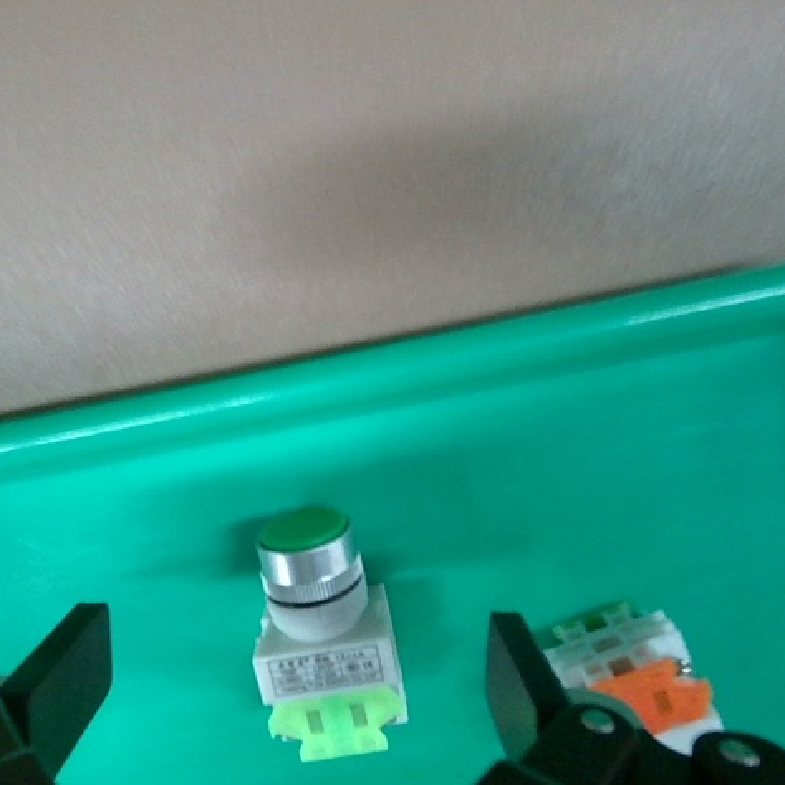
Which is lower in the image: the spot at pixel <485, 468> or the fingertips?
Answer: the fingertips
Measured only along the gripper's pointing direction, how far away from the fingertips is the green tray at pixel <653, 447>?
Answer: 2.1 cm
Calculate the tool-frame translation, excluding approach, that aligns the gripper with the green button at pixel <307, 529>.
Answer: right 0.1 cm, up 2.7 cm
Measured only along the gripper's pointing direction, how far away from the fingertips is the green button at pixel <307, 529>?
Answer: 1.3 cm
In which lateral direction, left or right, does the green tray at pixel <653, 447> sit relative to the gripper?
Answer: right
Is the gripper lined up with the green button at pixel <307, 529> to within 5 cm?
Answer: yes
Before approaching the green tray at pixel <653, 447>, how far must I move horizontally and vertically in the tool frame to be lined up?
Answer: right 9.9 cm, up 4.8 cm
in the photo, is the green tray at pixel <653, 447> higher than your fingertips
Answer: yes
